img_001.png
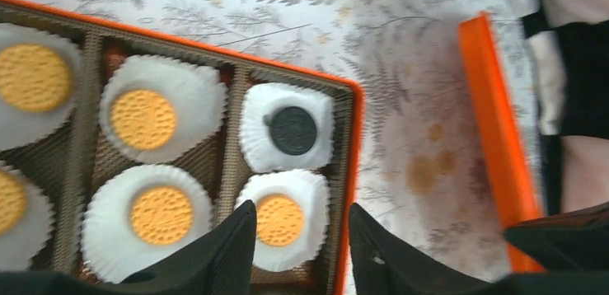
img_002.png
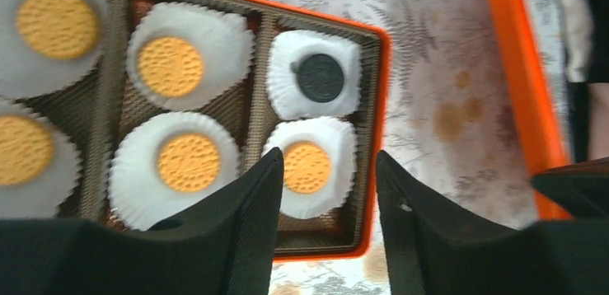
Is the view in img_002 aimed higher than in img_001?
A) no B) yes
A)
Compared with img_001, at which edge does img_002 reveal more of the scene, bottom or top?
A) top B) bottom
B)
